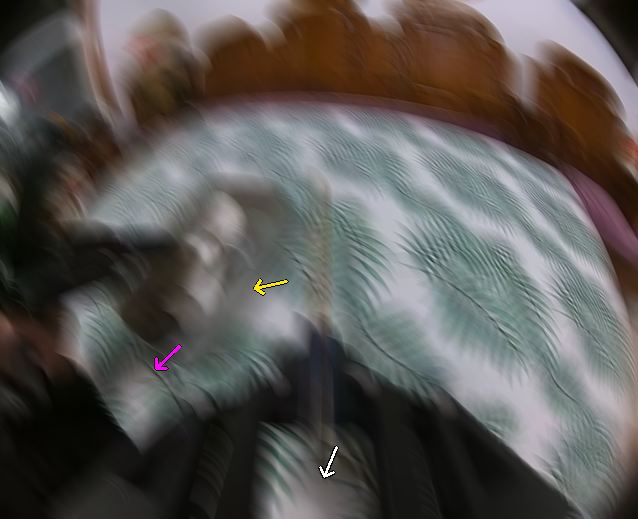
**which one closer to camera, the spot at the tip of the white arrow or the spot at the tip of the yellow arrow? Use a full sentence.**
Comparing the spot at the tip of the white arrow and the spot at the tip of the yellow arrow, the smaller distance from the camera belongs to the spot at the tip of the white arrow.

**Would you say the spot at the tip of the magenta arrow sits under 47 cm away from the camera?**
yes

